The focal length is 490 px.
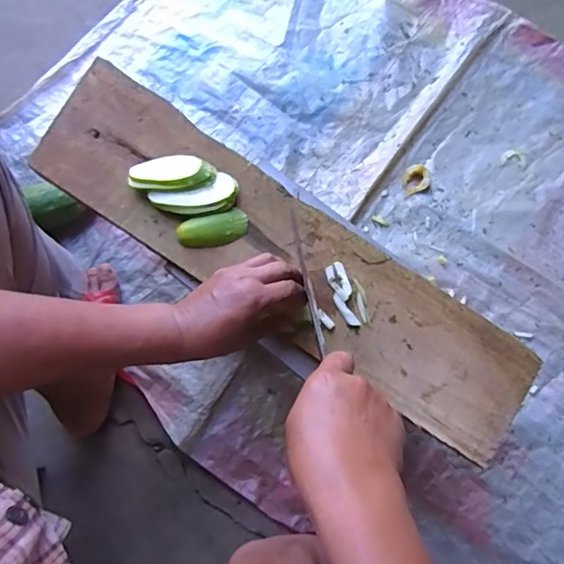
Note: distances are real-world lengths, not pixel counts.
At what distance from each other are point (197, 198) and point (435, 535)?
543 millimetres

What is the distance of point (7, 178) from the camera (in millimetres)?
407

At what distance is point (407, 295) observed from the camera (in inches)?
21.41

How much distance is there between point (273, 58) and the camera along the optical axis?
84.8 cm

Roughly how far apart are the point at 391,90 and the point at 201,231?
0.493m

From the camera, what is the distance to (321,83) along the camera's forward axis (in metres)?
0.846

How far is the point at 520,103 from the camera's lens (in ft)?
2.790

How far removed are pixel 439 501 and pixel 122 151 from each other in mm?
618

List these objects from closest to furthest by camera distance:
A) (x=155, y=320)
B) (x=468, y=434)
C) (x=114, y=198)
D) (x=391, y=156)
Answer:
(x=155, y=320), (x=468, y=434), (x=114, y=198), (x=391, y=156)

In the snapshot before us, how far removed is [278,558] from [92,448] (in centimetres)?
30.6

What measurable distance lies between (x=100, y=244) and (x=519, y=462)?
0.702 metres

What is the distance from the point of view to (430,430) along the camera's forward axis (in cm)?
50.8

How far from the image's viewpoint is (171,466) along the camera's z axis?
0.698 meters

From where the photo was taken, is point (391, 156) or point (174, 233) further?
point (391, 156)

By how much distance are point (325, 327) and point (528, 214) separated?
466 millimetres

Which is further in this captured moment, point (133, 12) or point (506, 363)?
point (133, 12)

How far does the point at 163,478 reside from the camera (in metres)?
0.695

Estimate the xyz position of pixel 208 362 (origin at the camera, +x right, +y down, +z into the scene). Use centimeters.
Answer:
(-10.7, 11.7, 71.5)

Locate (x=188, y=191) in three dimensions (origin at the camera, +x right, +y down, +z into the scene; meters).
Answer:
(-0.105, -0.101, 0.552)

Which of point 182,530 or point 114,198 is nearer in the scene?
point 114,198

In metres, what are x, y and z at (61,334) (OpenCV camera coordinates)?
(-0.167, 0.040, 0.374)

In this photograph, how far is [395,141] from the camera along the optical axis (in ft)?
2.690

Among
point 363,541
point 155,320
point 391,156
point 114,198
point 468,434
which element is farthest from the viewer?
point 391,156
